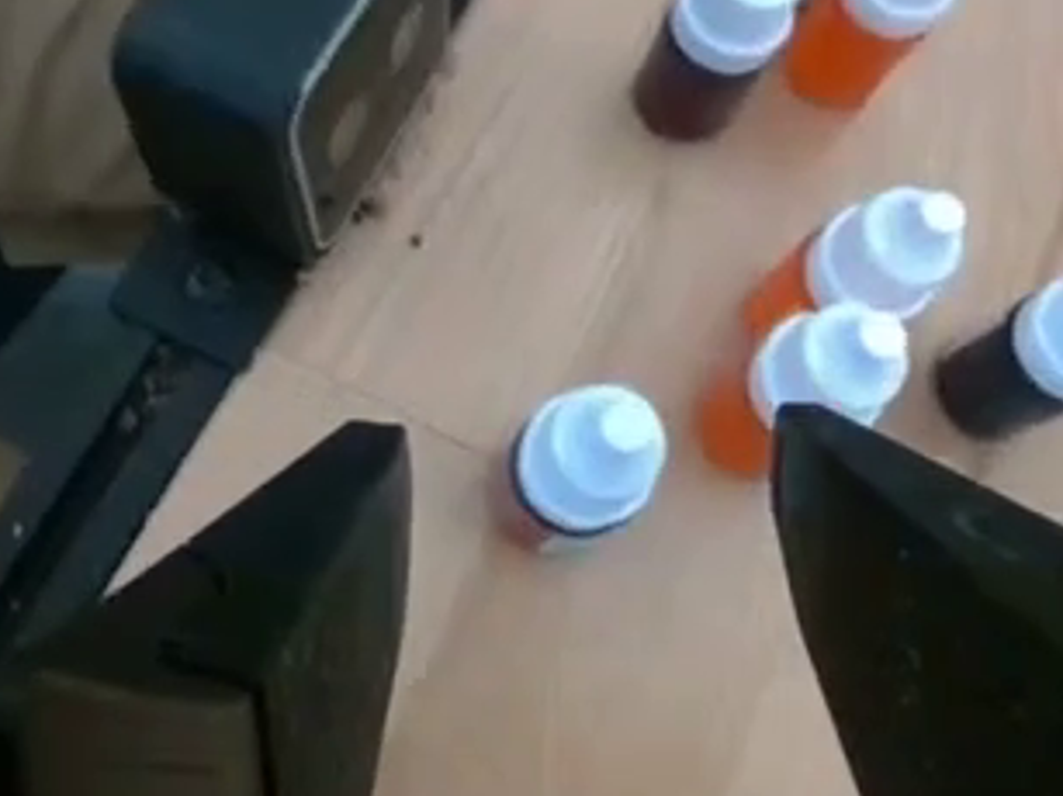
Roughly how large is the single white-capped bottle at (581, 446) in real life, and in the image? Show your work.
Real size ≈ 1.9 cm
Endpoints: (556, 395), (621, 525)
Size in pixels = √((621 − 556)² + (525 − 395)²) = 145 px
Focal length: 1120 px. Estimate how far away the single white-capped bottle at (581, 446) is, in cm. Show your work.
Distance from the camera = focal length × real size ÷ size in pixels = 1120 × 1.9 ÷ 145 = 14.7 cm
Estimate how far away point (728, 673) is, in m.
0.166
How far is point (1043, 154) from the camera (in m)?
0.205
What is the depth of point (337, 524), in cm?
7.8
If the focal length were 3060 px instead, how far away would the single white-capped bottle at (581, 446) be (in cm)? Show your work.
Distance from the camera = focal length × real size ÷ size in pixels = 3060 × 1.9 ÷ 145 = 40.1 cm
